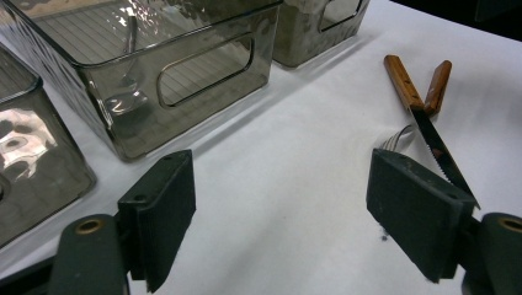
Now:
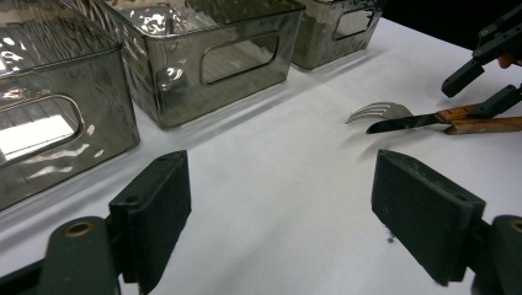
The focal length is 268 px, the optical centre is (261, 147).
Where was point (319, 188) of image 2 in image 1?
[309, 222]
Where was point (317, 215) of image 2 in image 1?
[307, 259]
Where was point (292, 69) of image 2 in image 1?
[274, 68]
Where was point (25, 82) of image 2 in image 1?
out of view
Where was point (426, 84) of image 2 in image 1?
[426, 74]
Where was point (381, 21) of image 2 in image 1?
[371, 2]
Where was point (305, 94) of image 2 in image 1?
[291, 98]
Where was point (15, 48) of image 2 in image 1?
out of view
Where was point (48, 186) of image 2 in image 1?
out of view
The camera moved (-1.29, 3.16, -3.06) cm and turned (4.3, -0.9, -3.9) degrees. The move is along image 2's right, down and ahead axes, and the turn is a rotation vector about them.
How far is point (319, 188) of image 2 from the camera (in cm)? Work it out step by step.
In image 1: (309, 222)
Lens distortion: small
Corrected for the turn = (309, 222) rotated by (-4.3, 0.9, 3.9) degrees = (309, 248)
Shift in y = 248 − 188 = 60 px
Pixels from centre = 248 − 147 = 101 px
Depth = (focal length × move down − pixels from centre × move ahead) / shift = (268 × 3.16 − 101 × (-3.06)) / 60 = (846.88 − (-309.06)) / 60 = 1155.94 / 60 = 19.3 cm
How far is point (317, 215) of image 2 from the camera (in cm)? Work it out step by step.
In image 1: (307, 259)
Lens distortion: small
Corrected for the turn = (307, 259) rotated by (-4.3, 0.9, 3.9) degrees = (304, 287)
Shift in y = 287 − 215 = 72 px
Pixels from centre = 287 − 147 = 140 px
Depth = (focal length × move down − pixels from centre × move ahead) / shift = (268 × 3.16 − 140 × (-3.06)) / 72 = (846.88 − (-428.4)) / 72 = 1275.28 / 72 = 17.7 cm
